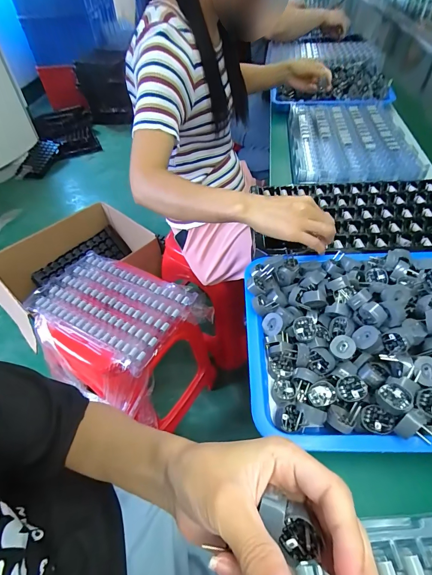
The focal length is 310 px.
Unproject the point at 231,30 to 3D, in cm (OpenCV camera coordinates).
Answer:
(3.5, -57.0, 70.2)

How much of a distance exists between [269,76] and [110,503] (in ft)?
3.24

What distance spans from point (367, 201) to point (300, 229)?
217mm

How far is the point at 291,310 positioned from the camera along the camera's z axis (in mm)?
397

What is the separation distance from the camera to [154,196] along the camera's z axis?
511 mm

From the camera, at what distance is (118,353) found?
2.196 ft

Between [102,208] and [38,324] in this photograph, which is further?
[102,208]

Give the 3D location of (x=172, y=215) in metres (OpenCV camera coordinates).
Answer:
(-0.071, -0.118, 0.506)

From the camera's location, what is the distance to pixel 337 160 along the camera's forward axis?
63.0 centimetres

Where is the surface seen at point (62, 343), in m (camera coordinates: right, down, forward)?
(-0.362, 0.134, 0.717)

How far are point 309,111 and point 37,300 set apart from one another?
0.85 m

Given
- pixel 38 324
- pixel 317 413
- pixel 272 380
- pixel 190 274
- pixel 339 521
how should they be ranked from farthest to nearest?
pixel 190 274, pixel 38 324, pixel 272 380, pixel 317 413, pixel 339 521

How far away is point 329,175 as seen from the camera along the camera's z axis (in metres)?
0.60

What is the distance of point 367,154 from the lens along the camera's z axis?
2.074 feet

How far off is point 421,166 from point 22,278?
4.453 feet

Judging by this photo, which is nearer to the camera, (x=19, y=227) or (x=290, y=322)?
(x=290, y=322)

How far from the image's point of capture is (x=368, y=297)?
345mm

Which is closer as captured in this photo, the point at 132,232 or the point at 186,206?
the point at 186,206

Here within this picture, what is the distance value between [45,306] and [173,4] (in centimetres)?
71.1

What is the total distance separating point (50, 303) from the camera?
769 mm

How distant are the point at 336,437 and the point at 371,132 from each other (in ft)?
2.20

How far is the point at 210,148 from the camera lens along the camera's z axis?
2.523 feet

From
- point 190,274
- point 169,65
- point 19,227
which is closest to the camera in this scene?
point 169,65
